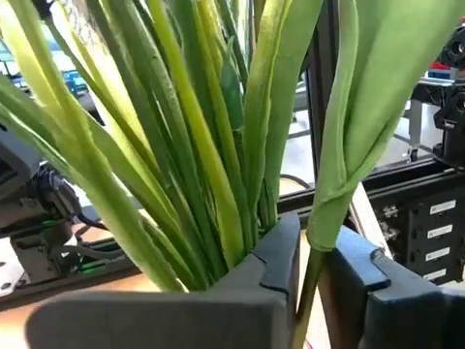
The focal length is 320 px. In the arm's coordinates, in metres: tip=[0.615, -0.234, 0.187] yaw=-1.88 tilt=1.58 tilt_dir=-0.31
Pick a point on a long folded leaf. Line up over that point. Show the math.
Long folded leaf: pixel (351, 145)
Where the gripper would land: (304, 232)
Gap right in the picture: about 0.014 m
Gap up in the picture: about -0.020 m (as if seen from straight overhead; perspective puts the point's pixel above the landing spot)
Picture right, in the arm's axes = (cos(yaw), sin(yaw)) = (cos(-1.88), sin(-1.88)) = (-0.304, -0.953)
Picture up, in the arm's axes = (-sin(yaw), cos(yaw)) = (0.953, -0.304)
Move = gap right * picture right + gap up * picture up = 0.014 * (-0.304, -0.953) + (-0.020) * (0.953, -0.304) = (-0.023, -0.007) m
New position = tip + move = (0.615, -0.234) + (-0.023, -0.007) = (0.592, -0.241) m
Length of the move = sqrt((-0.023)^2 + (-0.007)^2) = 0.024 m
Lined up to begin with (within 0.02 m)? 0.024 >= 0.02, so no
